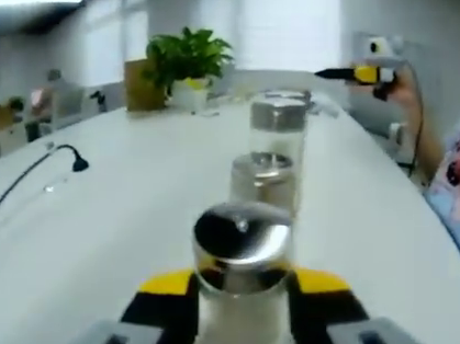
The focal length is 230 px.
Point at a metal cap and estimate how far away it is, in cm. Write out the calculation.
Pixel: (242, 238)
Endpoints: (194, 248), (288, 248)
Apparent size = 288 - 194 = 94 px
Physical size ≈ 3.7 cm
Distance = focal length · physical size / apparent size = 230 · 3.7 / 94 = 9.1 cm
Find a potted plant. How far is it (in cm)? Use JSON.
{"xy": [190, 58], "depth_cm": 84.6}
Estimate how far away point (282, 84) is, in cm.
229.8
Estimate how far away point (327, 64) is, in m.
2.103
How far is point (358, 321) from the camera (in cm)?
6.0
